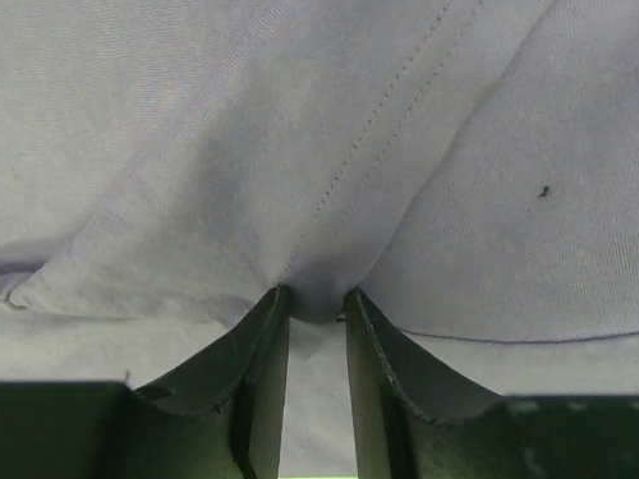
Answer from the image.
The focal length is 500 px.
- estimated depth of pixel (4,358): 0.183 metres
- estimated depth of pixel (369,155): 0.130 metres
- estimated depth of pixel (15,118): 0.141 metres
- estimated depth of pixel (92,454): 0.033 metres
